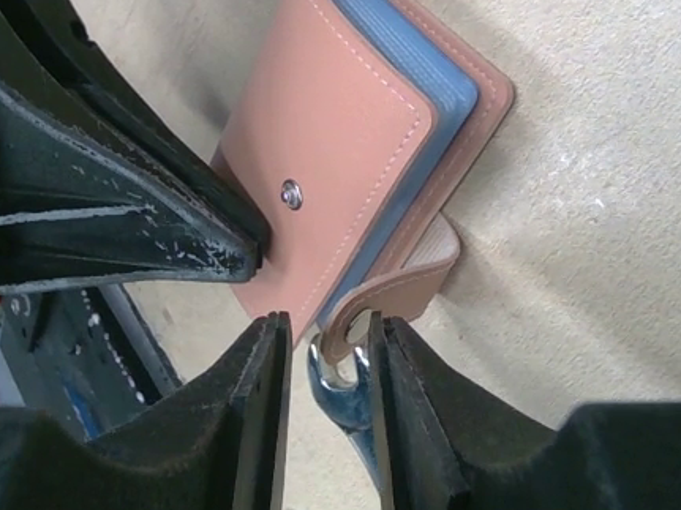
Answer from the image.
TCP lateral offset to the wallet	Right 1.2 cm
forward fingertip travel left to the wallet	4.9 cm
